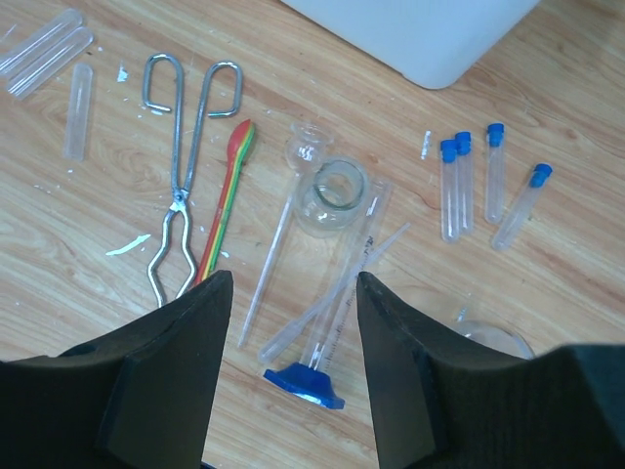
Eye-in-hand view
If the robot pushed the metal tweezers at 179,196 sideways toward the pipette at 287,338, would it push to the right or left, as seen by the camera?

right

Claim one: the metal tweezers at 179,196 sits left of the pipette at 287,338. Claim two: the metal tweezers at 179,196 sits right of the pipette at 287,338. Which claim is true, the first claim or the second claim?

the first claim

